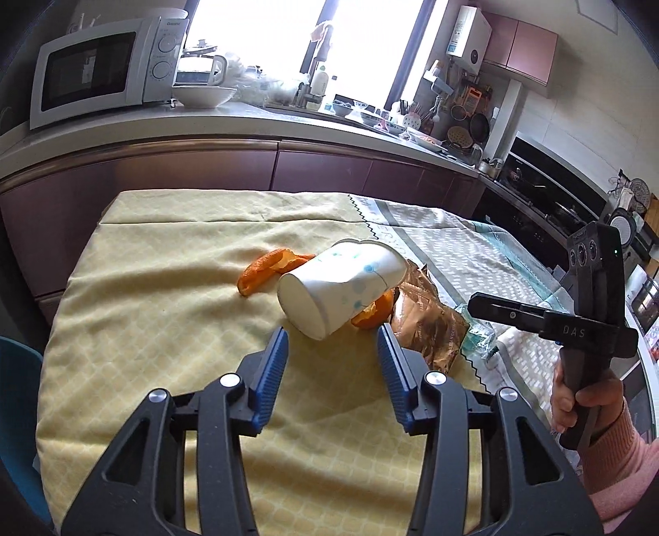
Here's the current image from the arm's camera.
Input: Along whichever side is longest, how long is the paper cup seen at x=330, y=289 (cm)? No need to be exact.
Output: 10 cm
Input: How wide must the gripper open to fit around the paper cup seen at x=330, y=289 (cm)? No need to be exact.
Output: 5 cm
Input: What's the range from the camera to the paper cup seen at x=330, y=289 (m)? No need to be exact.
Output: 0.17 m
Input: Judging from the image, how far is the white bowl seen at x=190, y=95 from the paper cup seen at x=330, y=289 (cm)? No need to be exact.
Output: 63 cm
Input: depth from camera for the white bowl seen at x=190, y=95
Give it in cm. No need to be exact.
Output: 45 cm
